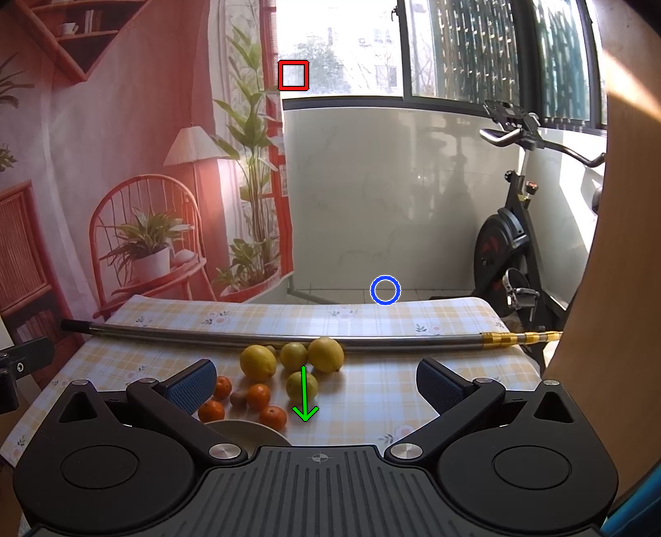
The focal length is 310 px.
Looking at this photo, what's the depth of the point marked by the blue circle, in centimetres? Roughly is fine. 168 cm
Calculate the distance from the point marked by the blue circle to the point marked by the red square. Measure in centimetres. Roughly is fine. 127 cm
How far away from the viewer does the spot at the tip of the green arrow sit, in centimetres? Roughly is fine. 41 cm
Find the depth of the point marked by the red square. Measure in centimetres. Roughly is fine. 132 cm
